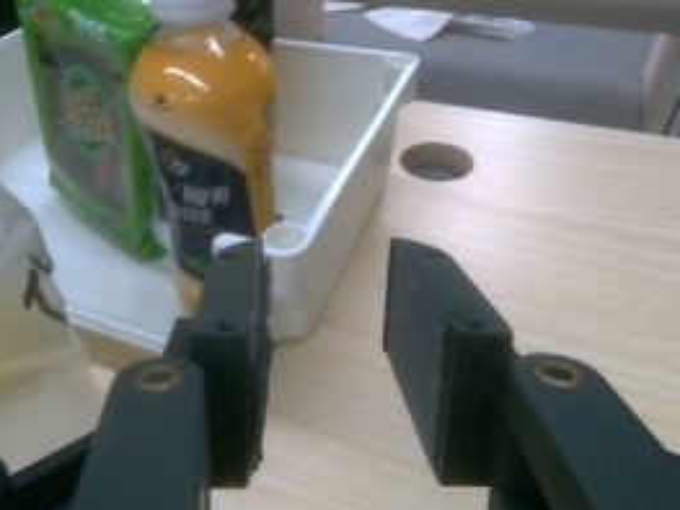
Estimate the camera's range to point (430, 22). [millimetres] About 2222 mm
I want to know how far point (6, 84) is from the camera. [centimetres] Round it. About 38 cm
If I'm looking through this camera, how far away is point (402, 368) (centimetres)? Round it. About 10 cm
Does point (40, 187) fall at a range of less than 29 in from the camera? Yes
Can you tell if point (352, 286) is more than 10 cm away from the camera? Yes
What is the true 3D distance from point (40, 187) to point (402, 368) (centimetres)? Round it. About 36 cm
